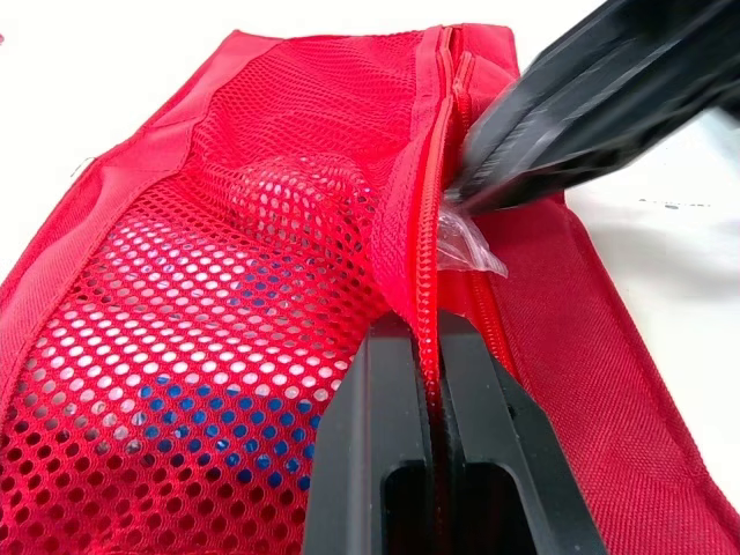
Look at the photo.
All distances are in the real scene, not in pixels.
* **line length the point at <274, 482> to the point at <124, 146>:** 155 mm
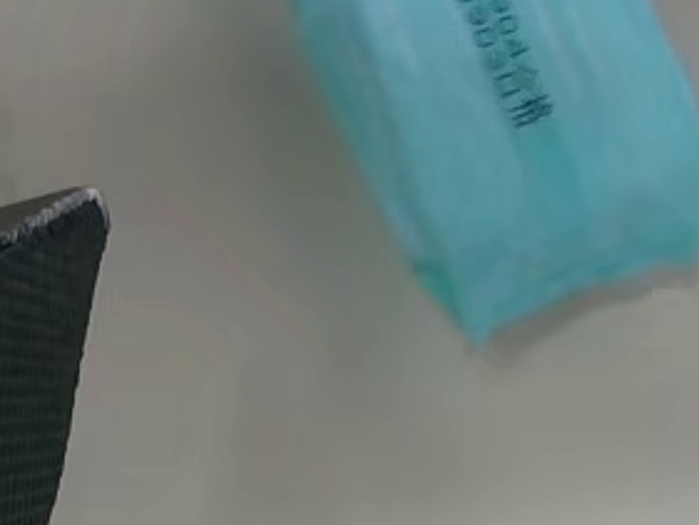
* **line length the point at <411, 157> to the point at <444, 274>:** 16 mm
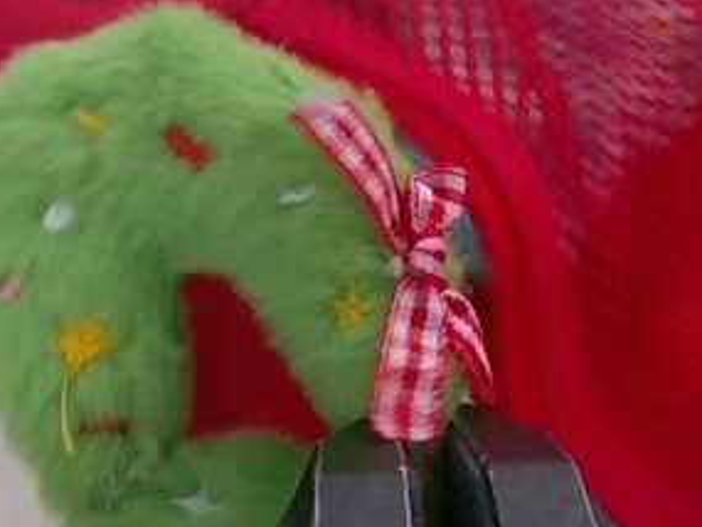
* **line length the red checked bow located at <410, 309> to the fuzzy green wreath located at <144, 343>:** 32 mm
